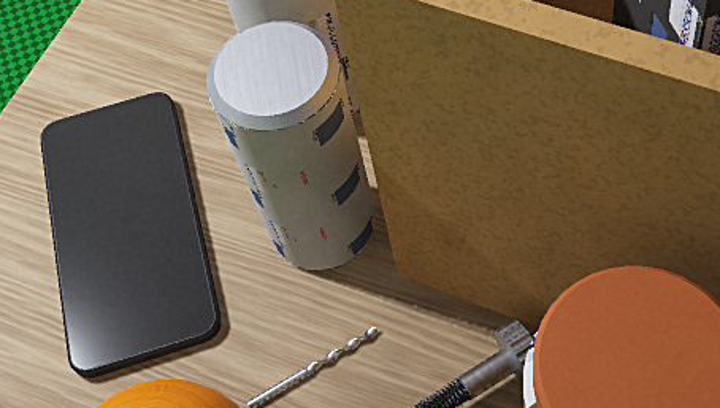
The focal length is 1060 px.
[INFO] viewer distance to the point at (449,288): 50.0 cm.
[INFO] the point at (409,153) depth from viewpoint: 40.1 cm.
[INFO] the jar @ (633,391) camera depth: 31.8 cm.
[INFO] the bolt @ (468,381) z-depth: 46.4 cm.
